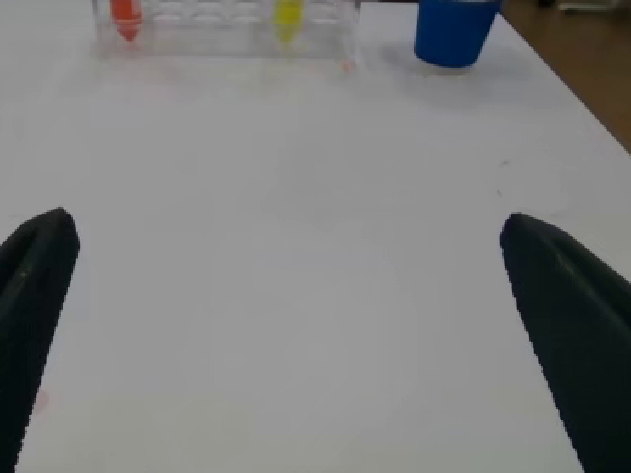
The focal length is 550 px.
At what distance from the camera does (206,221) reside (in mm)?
340

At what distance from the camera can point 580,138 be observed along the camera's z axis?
0.457 m

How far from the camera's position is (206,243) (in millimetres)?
325

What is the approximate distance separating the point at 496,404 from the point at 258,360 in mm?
113

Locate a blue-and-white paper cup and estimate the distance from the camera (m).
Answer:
(463, 5), 0.484 m

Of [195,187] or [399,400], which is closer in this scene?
[399,400]

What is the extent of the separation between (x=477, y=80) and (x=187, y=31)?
0.271 metres

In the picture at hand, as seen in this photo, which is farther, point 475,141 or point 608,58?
point 608,58

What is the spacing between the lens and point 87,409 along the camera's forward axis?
235 millimetres

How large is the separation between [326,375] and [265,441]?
1.80 inches

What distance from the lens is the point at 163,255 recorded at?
31.4cm

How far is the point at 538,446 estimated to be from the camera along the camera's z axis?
0.250 meters

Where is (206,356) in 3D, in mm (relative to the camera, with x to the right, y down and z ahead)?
(-54, 59, 264)

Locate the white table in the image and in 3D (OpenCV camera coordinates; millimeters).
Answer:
(270, 197), at (-31, -26, 364)

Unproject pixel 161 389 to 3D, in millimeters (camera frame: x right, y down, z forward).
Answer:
(-72, 71, 248)

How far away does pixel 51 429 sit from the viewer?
225 mm

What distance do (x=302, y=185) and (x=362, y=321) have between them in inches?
4.75

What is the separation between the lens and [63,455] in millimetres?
218

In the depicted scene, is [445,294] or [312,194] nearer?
[445,294]
